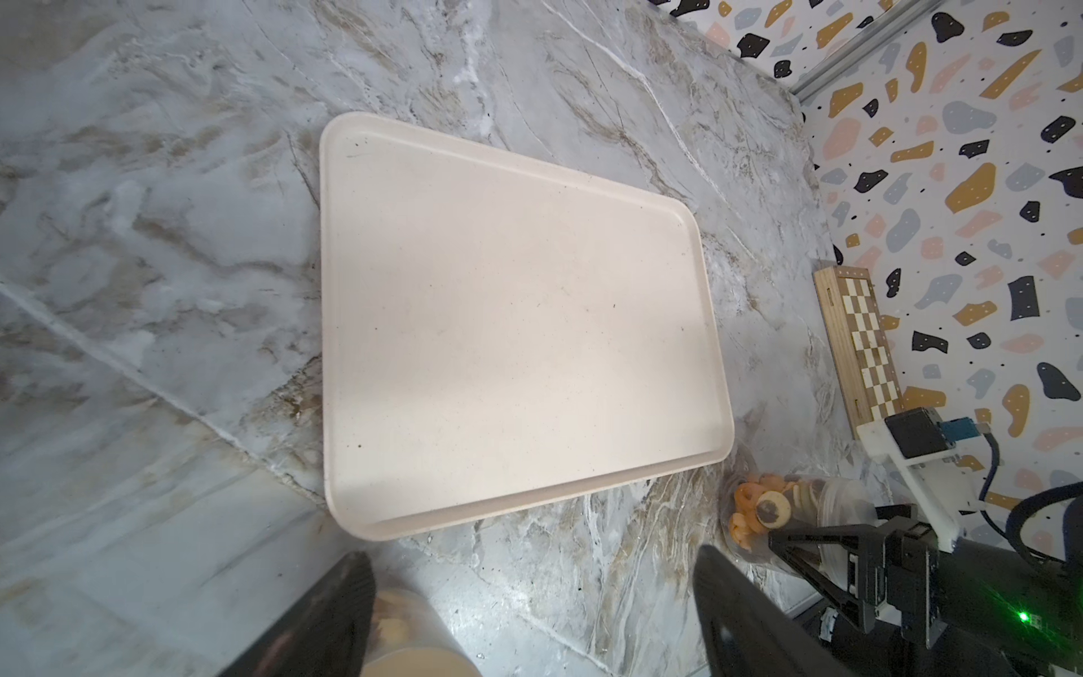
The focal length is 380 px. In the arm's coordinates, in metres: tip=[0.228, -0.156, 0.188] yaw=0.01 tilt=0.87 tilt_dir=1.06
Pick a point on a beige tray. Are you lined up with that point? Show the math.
Beige tray: pixel (524, 379)
Spot straight below the gripper: (396, 504)
Error right in the picture: about 0.090 m
Error up in the picture: about 0.082 m
Picture right, in the arm's axes = (cos(yaw), sin(yaw)) = (cos(0.01), sin(0.01)) = (1.000, 0.010)
Picture up, in the arm's axes = (-sin(yaw), cos(yaw)) = (-0.010, 1.000)
Move = error right * picture right + error up * picture up = 0.090 * (1.000, 0.010) + 0.082 * (-0.010, 1.000) = (0.089, 0.083) m
Target = tip + move = (0.228, -0.156) + (0.089, 0.083) = (0.317, -0.073) m
Length of the move = sqrt(0.089^2 + 0.083^2) = 0.122 m
Lined up (within 0.02 m)? 0.122 >= 0.02, so no
